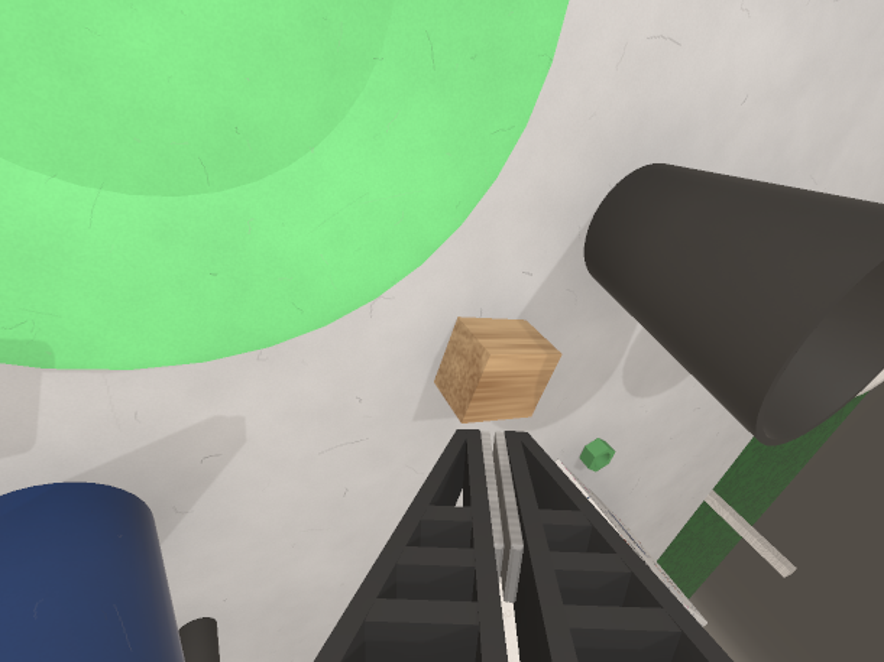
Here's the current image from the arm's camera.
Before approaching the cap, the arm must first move twelve centimetres left and seventeen centimetres down.
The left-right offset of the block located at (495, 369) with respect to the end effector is one centimetre right.
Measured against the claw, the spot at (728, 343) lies right.
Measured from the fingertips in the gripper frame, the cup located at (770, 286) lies nine centimetres right, one centimetre up and six centimetres forward.
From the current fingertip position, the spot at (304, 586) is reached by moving nine centimetres left, eighteen centimetres down and eleven centimetres forward.
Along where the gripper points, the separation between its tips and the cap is eight centimetres.
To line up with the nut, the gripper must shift right.
